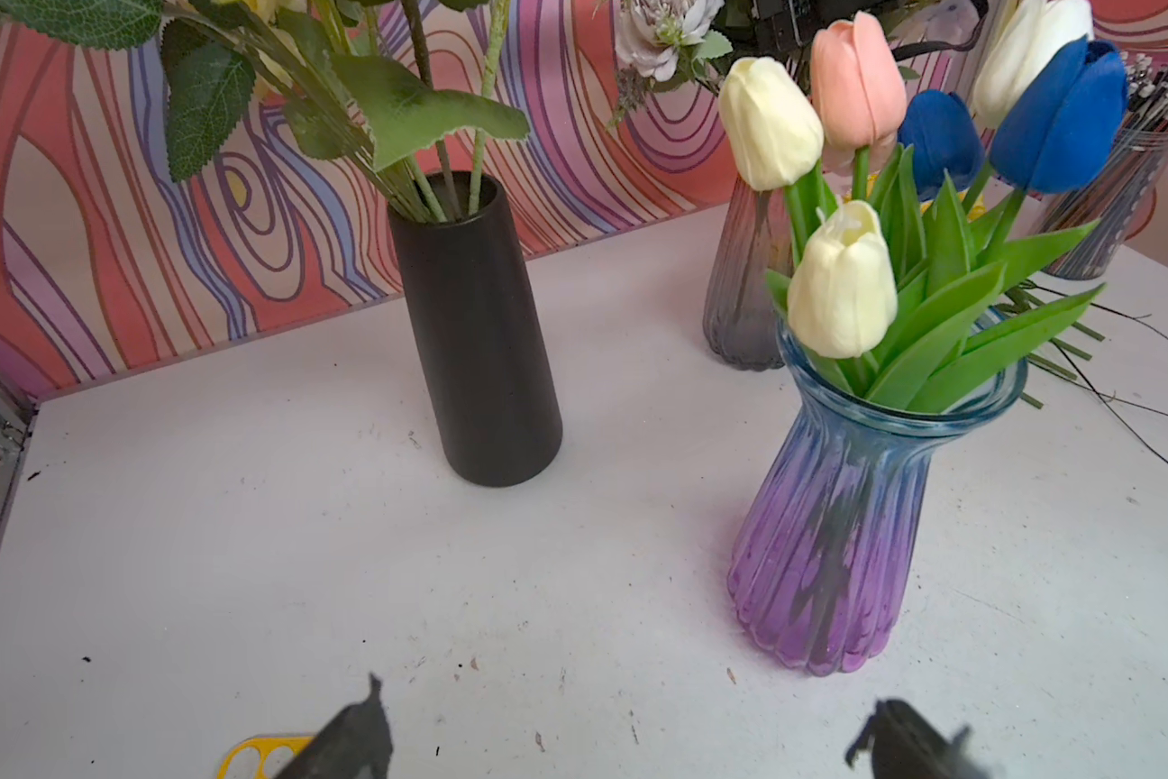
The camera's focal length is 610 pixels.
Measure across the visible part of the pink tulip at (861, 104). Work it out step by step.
Real size ≈ 6.1 cm
Edge pixels: (835, 21), (880, 161)
Size in pixels = √((880 − 835)² + (161 − 21)²) = 147 px
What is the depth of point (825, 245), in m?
0.18
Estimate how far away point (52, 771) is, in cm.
35.2
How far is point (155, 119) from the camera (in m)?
0.51
